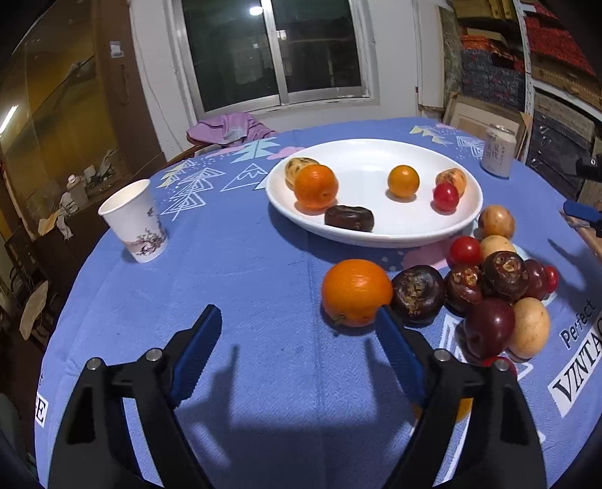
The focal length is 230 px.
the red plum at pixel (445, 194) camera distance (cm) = 20
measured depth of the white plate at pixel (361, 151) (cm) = 34
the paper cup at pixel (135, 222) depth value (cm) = 20
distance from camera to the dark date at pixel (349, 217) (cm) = 18
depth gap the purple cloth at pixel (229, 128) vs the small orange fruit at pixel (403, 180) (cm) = 73
